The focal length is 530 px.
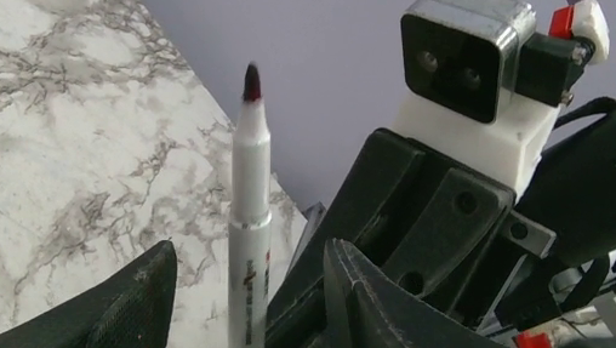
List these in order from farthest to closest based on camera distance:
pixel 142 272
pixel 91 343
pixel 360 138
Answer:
pixel 360 138, pixel 142 272, pixel 91 343

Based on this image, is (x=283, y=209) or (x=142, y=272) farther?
(x=283, y=209)

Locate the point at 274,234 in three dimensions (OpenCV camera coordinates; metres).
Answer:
(-0.043, 0.076, 0.661)

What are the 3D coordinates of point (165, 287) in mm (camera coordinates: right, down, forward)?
(-36, 29, 129)

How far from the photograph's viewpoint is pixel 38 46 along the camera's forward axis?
18.40 inches

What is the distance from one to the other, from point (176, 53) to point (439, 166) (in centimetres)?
56.6

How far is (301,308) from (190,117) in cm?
49.7

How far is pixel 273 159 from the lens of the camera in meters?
0.775

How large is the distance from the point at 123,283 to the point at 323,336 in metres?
0.084

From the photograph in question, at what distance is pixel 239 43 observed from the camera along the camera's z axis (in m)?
0.715

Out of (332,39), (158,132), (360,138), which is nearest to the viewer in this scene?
(158,132)

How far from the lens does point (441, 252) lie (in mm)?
178

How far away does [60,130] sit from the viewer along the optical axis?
0.437m

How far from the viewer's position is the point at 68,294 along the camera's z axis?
14.29 inches

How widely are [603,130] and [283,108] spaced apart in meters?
0.535

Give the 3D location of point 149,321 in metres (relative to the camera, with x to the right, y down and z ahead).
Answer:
(-0.034, 0.032, 0.111)

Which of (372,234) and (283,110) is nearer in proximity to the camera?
(372,234)

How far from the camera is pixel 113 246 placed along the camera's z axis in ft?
1.384

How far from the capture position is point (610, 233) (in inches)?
9.31

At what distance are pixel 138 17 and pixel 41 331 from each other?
0.638 meters

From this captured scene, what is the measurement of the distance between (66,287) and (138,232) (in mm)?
101

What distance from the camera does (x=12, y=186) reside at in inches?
14.55

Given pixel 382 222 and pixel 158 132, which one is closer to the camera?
pixel 382 222
